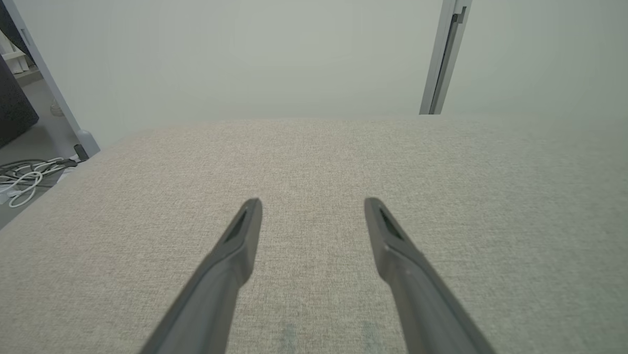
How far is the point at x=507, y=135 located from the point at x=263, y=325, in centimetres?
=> 37.0 centimetres
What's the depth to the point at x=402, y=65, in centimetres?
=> 64.0 centimetres
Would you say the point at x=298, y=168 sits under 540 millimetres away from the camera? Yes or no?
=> yes
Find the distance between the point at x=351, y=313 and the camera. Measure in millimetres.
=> 157 millimetres
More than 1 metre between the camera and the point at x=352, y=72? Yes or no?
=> no
